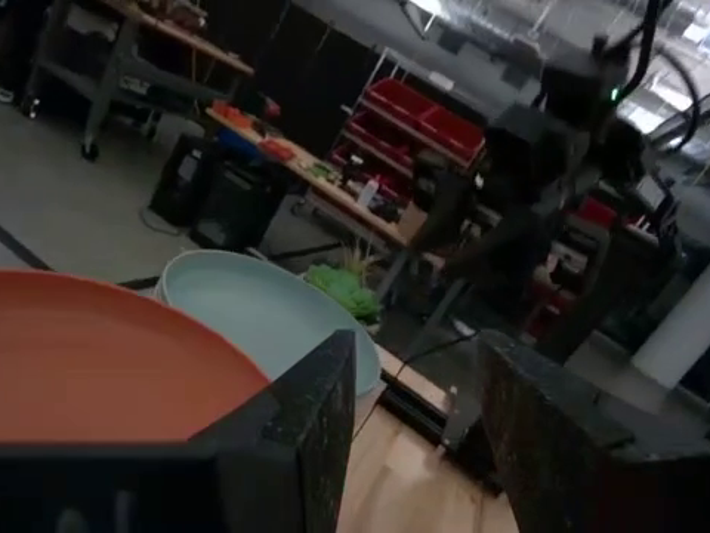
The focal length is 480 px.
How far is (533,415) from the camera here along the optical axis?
7.4 centimetres

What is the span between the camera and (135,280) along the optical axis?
7.124 feet

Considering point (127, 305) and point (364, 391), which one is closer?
point (127, 305)

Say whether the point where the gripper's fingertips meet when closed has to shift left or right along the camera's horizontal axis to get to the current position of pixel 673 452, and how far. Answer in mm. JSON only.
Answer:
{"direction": "right", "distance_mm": 22}

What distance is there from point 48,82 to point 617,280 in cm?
353.7

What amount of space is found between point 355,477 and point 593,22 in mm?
3919

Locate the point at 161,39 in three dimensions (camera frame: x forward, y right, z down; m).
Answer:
(3.272, -1.294, -1.526)

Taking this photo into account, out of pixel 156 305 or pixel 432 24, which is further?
pixel 432 24

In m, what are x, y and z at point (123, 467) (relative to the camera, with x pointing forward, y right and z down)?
(0.035, -0.017, 0.014)

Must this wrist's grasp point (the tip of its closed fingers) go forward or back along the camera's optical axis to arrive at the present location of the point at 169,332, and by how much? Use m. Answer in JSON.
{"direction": "forward", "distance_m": 0.172}

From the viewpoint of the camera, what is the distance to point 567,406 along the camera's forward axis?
0.067m

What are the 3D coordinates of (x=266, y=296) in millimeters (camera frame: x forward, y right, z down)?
(432, -78, 27)

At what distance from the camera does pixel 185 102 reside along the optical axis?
3.522 m

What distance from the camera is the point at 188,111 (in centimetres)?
356.9

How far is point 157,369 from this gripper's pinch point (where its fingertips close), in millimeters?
205

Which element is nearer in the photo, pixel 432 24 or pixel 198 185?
pixel 198 185

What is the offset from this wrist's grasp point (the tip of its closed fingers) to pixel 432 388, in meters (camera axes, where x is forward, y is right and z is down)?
(0.725, 0.122, 0.194)

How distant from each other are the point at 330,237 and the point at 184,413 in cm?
386.6

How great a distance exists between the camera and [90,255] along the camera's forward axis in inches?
85.37

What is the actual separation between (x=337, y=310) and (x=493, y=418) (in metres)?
0.365

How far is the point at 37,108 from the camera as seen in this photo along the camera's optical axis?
3106mm

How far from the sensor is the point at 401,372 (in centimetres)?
83.5

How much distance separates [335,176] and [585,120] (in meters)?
2.678

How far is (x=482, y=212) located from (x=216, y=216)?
258.0cm

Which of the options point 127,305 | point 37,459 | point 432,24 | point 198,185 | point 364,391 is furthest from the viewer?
point 432,24

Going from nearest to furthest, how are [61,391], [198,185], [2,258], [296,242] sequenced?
[61,391] → [2,258] → [198,185] → [296,242]

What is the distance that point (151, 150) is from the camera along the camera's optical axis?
3757mm
